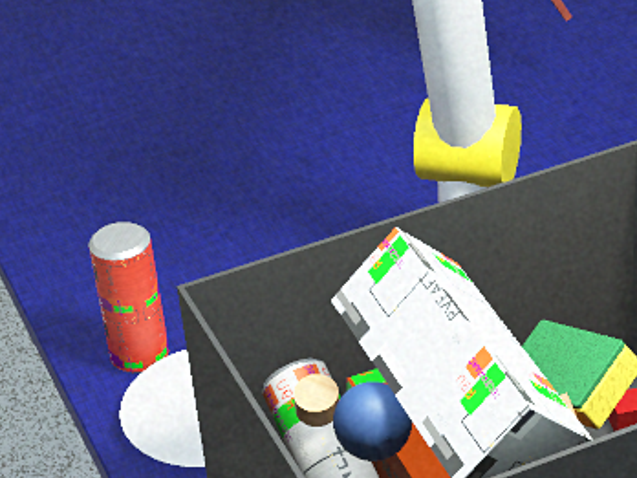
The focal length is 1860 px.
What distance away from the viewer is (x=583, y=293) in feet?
5.157

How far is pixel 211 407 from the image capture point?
141.4 centimetres

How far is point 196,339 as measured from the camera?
4.559ft

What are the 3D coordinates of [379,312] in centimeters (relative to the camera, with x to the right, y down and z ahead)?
(4.4, 5.2, 132.8)

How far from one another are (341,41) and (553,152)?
0.334 m

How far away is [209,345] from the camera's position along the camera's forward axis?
4.439 ft

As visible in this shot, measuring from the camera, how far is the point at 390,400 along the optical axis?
1308 mm

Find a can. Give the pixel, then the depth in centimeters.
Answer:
(324, 455), 137.5 centimeters

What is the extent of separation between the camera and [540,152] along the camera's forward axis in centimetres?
190.1

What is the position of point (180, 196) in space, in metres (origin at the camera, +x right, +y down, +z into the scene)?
(-0.140, -0.042, 1.888)

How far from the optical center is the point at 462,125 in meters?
1.579

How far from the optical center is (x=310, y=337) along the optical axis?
58.05 inches
